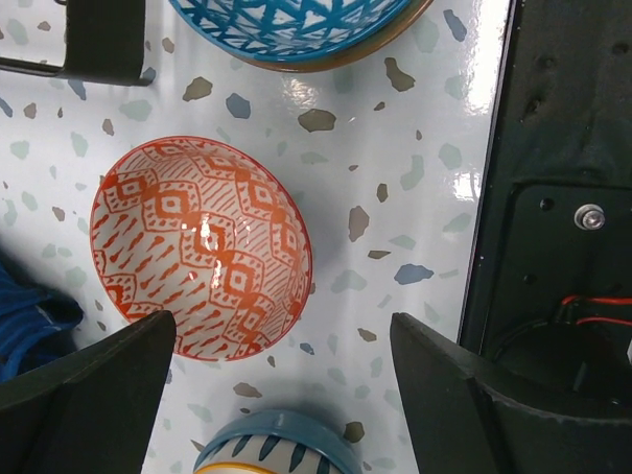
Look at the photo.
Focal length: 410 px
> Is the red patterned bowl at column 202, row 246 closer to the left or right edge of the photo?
left
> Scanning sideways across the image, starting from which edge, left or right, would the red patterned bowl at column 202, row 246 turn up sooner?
left
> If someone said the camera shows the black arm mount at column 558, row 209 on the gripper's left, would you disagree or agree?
disagree
